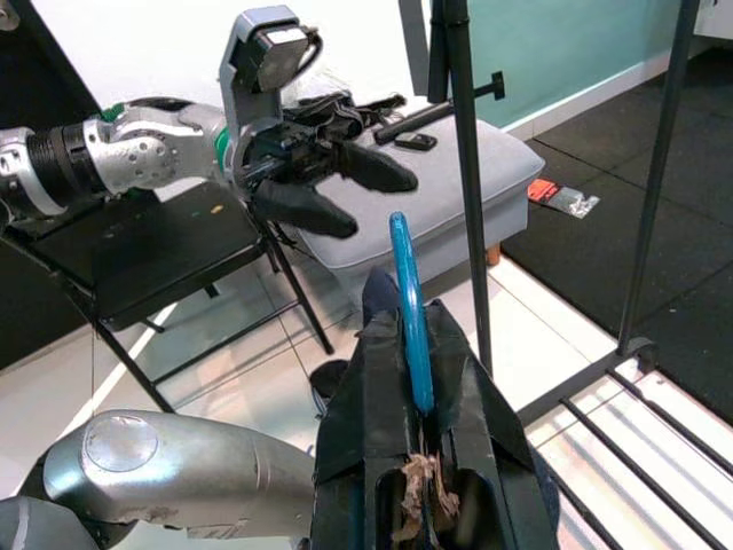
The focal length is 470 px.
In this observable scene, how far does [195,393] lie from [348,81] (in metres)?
0.89

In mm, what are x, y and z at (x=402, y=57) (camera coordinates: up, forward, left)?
(567, 1212, -94)

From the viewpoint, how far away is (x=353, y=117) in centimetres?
107.0

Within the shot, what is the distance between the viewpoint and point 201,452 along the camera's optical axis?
0.35m

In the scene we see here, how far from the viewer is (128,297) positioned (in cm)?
88.5

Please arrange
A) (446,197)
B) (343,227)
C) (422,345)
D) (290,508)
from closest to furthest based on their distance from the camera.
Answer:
(422,345) → (343,227) → (290,508) → (446,197)

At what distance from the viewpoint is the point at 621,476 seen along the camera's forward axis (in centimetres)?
78.0

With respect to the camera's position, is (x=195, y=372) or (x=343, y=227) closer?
(x=343, y=227)

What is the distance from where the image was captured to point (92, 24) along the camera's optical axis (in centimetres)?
95.0

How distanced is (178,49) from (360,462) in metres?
1.18

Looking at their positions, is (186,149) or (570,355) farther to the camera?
(570,355)

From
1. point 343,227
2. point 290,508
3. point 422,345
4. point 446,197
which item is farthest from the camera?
point 446,197

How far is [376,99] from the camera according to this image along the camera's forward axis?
1.25m

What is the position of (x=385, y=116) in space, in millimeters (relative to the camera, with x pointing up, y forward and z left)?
(399, 1178, -46)

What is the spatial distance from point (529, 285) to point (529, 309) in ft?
0.23

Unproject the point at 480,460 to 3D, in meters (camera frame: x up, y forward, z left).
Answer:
(-0.026, 0.062, -0.015)

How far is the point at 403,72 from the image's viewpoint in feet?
4.06

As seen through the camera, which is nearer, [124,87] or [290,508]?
[290,508]

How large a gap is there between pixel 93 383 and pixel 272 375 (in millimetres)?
562

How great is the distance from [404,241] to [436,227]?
838 millimetres

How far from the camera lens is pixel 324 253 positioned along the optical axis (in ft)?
2.97

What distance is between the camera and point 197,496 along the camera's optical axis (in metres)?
0.34
